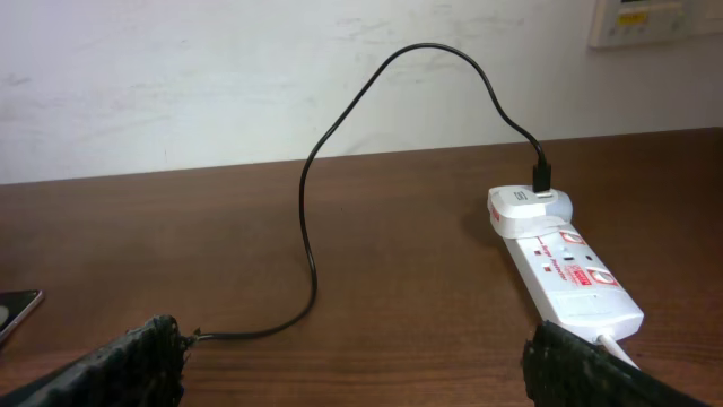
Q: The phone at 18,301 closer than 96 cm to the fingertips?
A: yes
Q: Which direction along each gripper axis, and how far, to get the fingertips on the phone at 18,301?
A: left by 34.9 cm, then down by 17.5 cm, then forward by 22.2 cm
